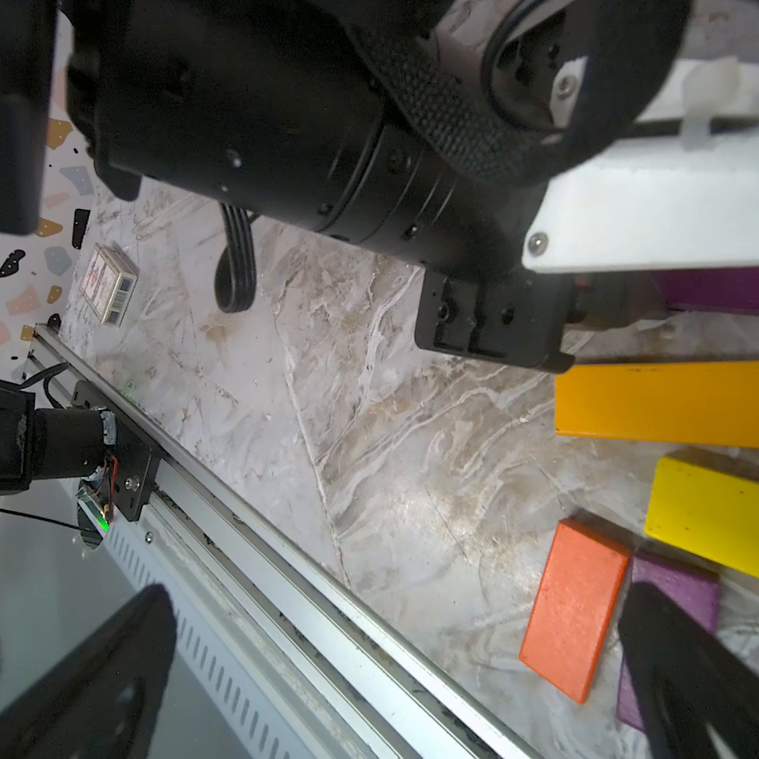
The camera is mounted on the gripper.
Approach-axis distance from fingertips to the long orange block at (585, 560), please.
7.5 cm.
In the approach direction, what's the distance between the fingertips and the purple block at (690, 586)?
5.7 cm.
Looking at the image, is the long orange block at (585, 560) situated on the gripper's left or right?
Right.
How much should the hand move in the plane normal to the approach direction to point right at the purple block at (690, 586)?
Right by 10.9 cm; down by 6.7 cm.
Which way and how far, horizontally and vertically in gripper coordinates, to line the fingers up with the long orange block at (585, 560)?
Right by 7.7 cm; down by 7.6 cm.
